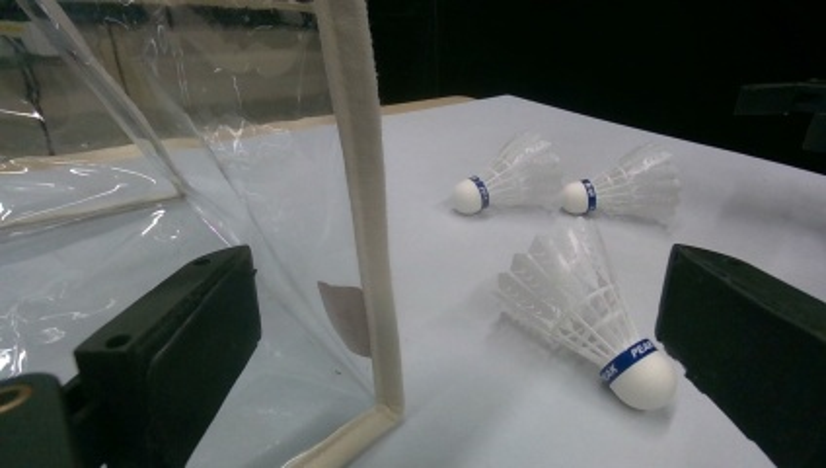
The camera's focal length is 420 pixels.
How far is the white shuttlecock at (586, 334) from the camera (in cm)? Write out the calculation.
True span ≈ 7.8 cm
Opposite edges: (535, 241), (625, 402)
Span in pixels = √((625 - 535)² + (402 - 241)²) = 184 px
Distance from the camera = focal length · true span / span in pixels = 420 · 7.8 / 184 = 17.8 cm
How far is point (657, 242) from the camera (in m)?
0.316
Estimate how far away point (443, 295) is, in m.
0.240
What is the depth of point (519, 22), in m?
1.001
